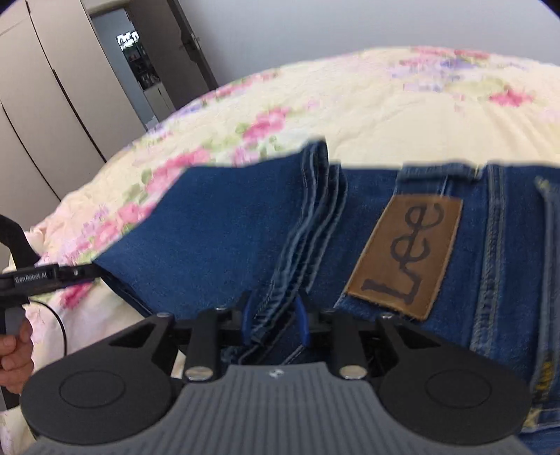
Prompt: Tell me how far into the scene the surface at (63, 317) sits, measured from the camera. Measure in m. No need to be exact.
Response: about 0.2 m

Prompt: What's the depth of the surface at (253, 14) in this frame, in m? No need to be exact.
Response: about 1.5 m

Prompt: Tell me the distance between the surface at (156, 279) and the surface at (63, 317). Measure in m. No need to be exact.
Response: about 0.2 m

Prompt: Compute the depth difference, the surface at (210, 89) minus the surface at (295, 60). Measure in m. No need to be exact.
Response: about 0.3 m

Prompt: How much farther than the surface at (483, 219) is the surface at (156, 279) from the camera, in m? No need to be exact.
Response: about 0.1 m

